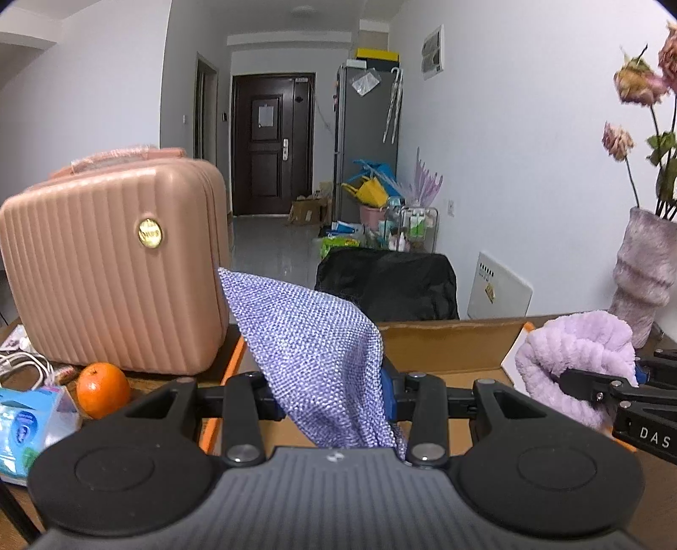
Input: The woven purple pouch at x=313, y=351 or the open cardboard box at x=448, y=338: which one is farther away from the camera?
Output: the open cardboard box
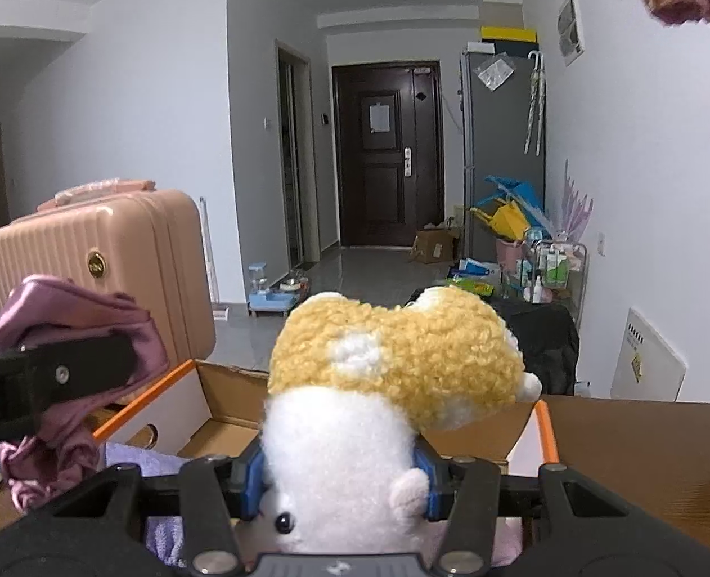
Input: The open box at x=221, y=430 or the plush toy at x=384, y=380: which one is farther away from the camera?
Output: the open box
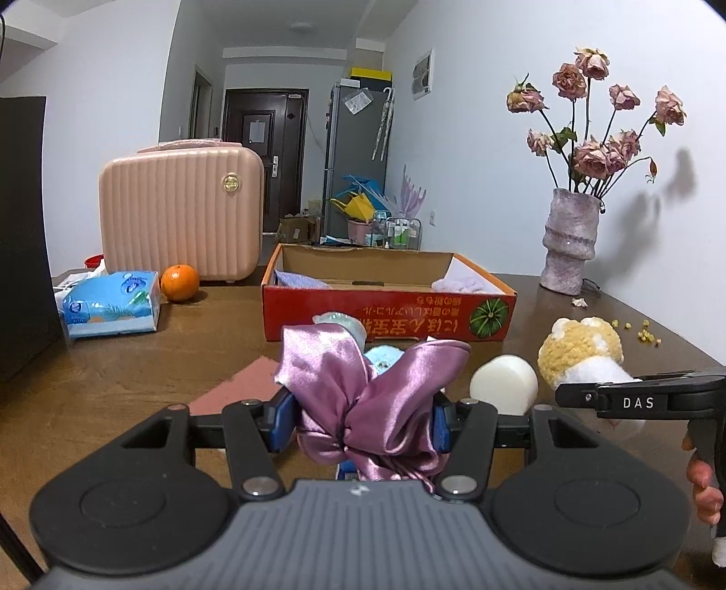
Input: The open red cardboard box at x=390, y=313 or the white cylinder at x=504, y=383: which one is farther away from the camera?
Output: the open red cardboard box
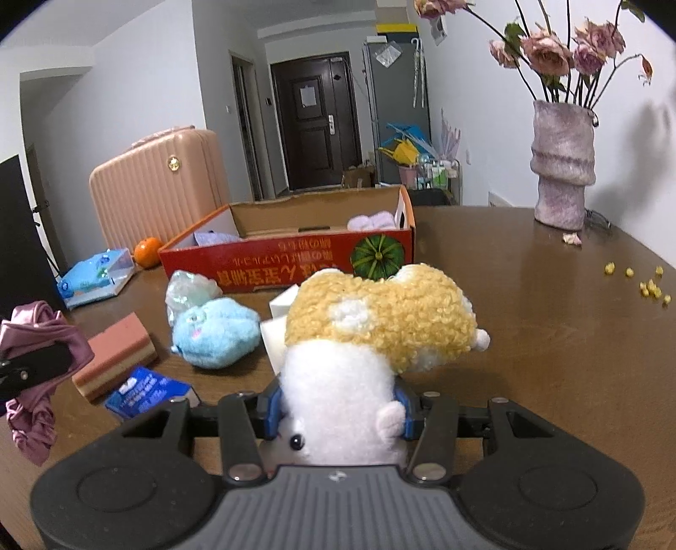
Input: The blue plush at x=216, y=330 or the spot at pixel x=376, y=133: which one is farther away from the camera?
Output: the spot at pixel x=376, y=133
